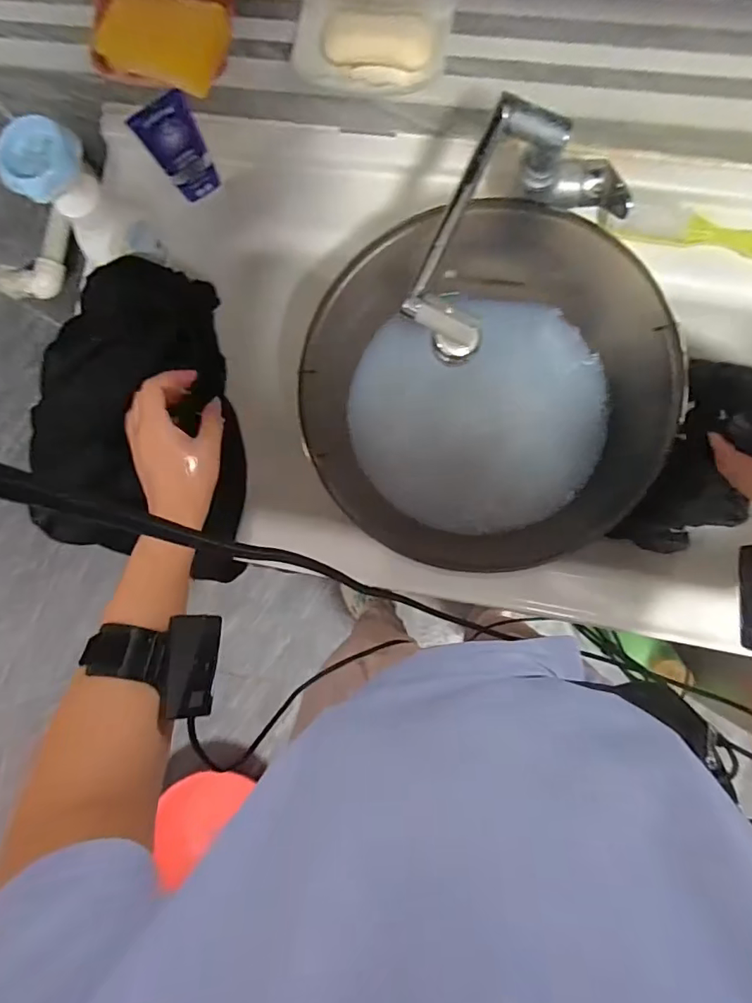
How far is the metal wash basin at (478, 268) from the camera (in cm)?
56.7
